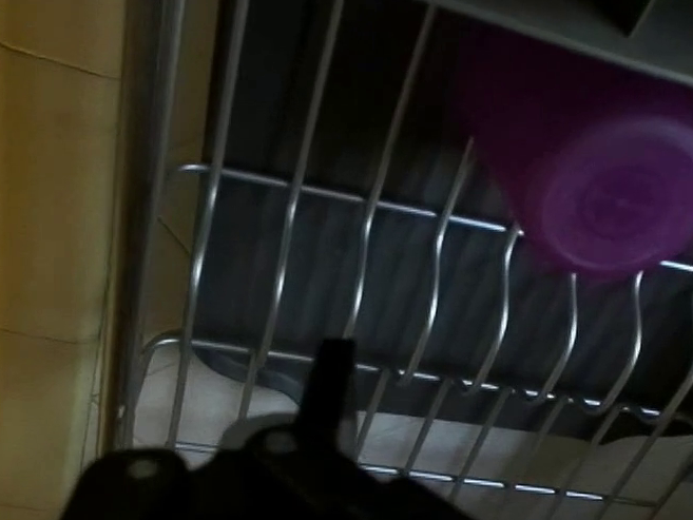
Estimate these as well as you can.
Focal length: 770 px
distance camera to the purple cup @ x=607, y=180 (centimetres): 20.2
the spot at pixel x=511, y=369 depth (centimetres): 37.1
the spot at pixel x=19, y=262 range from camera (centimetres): 37.9
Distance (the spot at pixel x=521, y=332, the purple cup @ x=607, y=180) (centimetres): 16.6
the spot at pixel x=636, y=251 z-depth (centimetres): 21.5
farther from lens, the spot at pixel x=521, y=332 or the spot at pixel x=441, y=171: spot at pixel x=521, y=332
